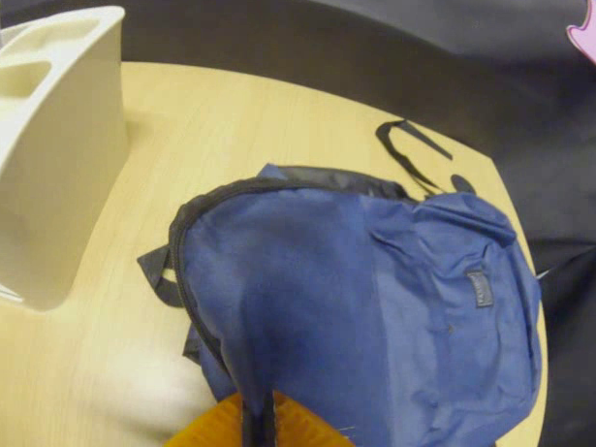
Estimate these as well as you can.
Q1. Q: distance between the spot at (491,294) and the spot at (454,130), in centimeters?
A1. 41.0 centimeters

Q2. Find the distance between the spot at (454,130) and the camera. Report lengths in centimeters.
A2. 57.1 centimeters

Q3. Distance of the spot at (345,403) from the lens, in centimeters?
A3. 19.0 centimeters

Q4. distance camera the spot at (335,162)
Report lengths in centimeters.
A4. 42.8 centimeters

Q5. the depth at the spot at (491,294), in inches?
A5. 12.2 inches

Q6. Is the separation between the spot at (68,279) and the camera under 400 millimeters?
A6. yes

